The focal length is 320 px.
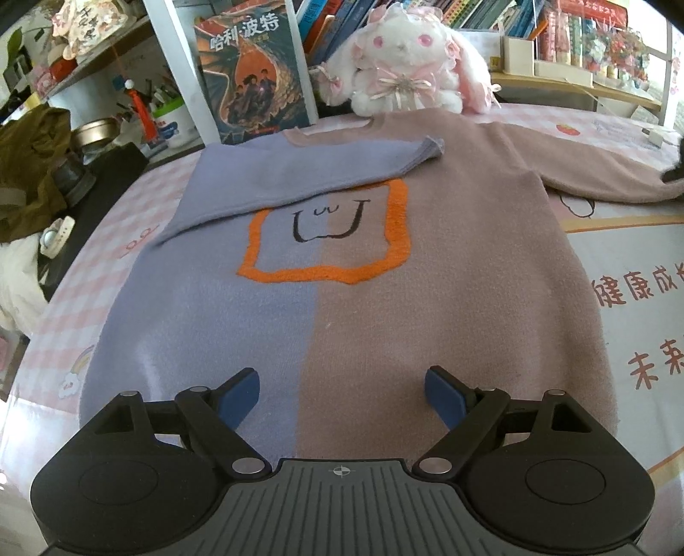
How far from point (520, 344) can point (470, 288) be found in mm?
48

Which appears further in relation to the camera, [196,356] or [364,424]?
[196,356]

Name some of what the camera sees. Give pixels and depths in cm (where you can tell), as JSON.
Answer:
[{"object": "watch", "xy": [56, 235]}, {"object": "white plush rabbit", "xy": [406, 69], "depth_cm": 33.2}, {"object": "sweater", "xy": [342, 300], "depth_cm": 19.7}, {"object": "pink sleeve", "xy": [599, 175], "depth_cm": 23.9}, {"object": "upright book", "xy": [252, 73], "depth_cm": 37.3}]

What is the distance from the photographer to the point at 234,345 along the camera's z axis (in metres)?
0.188

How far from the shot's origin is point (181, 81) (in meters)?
0.389

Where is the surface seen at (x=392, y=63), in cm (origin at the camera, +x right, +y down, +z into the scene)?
(6.4, -30.1, 33.2)

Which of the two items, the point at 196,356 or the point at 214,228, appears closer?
the point at 196,356

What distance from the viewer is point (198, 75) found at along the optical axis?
0.389m

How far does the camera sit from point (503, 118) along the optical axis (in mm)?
359

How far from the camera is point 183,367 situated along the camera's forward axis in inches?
7.29

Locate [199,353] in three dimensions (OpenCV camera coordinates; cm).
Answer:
(-9.4, 3.8, 19.0)

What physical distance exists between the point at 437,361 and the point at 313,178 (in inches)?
8.82

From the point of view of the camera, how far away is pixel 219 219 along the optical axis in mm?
296

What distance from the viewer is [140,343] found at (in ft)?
0.669

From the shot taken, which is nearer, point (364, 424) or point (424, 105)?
point (364, 424)

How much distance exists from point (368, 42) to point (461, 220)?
0.302 meters

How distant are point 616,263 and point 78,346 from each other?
491mm

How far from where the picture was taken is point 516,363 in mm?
146
